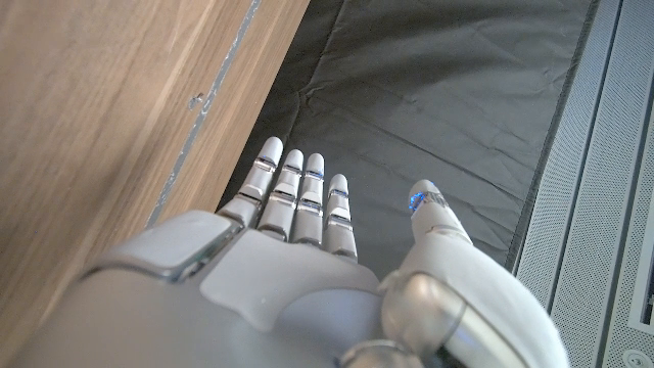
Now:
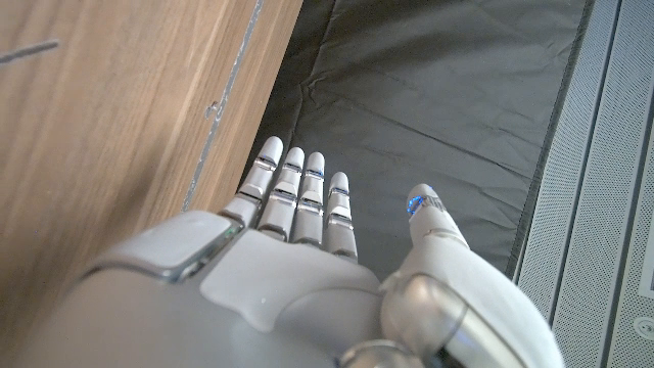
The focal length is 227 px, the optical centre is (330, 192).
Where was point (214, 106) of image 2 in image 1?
[199, 98]
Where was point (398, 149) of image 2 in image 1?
[392, 162]
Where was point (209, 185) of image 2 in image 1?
[193, 181]
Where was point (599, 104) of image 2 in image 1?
[592, 134]
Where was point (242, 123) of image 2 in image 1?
[234, 121]
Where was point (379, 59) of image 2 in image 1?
[378, 72]
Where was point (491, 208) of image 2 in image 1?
[483, 227]
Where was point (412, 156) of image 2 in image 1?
[406, 170]
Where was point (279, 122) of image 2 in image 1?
[273, 126]
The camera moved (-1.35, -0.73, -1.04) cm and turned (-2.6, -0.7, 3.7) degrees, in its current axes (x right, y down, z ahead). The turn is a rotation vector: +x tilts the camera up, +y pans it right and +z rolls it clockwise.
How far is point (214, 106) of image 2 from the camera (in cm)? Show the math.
Same point in image 1: (199, 98)
Lens distortion: small, but non-square pixels can throw off triangulation
Depth by eye ≈ 25.3 cm
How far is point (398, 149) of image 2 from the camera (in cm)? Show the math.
Same point in image 1: (392, 162)
Lens distortion: small
Without the rotation = (392, 162) rotated by (2.6, 0.7, -3.7) degrees = (393, 147)
Shift in x = 393 - 398 = -5 px, too small to triangulate
Depth by eye ≈ 61.9 cm
